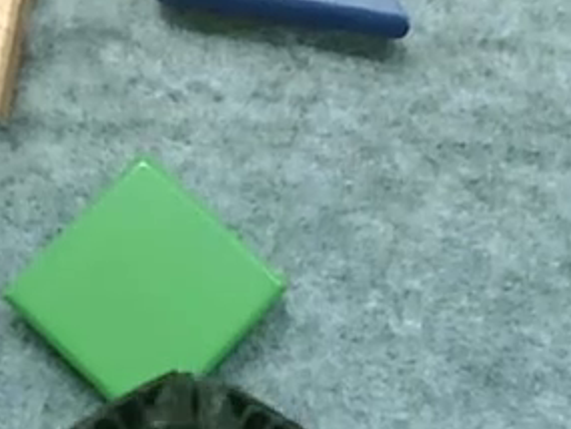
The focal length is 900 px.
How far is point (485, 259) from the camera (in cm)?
17.1
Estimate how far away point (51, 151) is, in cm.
17.0
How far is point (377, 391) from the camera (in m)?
0.166
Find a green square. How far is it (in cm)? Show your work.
Location: (145, 277)
Edges: (71, 365), (217, 219)
Apparent size = √((217 - 71)² + (365 - 219)²) = 206 px
Actual size ≈ 3.5 cm
Depth = focal length × actual size / apparent size = 900 × 3.5 / 206 = 15.3 cm
